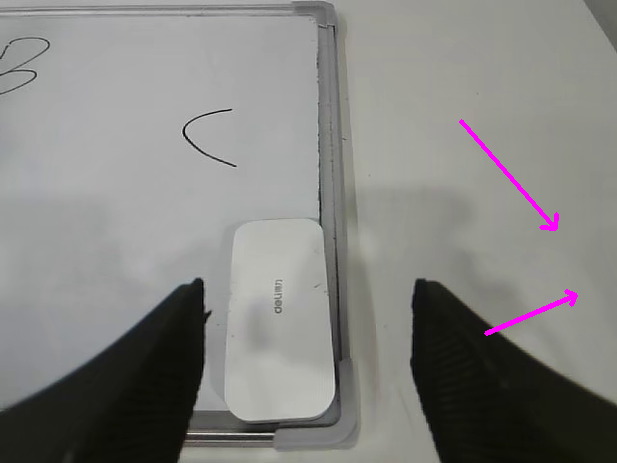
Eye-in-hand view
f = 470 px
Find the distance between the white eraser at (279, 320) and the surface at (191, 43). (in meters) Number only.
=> 0.338
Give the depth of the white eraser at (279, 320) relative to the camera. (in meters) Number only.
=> 0.279
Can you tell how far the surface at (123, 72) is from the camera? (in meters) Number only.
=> 0.467
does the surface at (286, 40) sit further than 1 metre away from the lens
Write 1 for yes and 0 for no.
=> 0
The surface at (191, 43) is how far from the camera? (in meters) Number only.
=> 0.493
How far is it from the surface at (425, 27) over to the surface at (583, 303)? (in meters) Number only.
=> 0.331
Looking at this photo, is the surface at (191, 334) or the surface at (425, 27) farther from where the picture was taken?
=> surface at (425, 27)
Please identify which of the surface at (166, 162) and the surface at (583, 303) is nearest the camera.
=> surface at (583, 303)
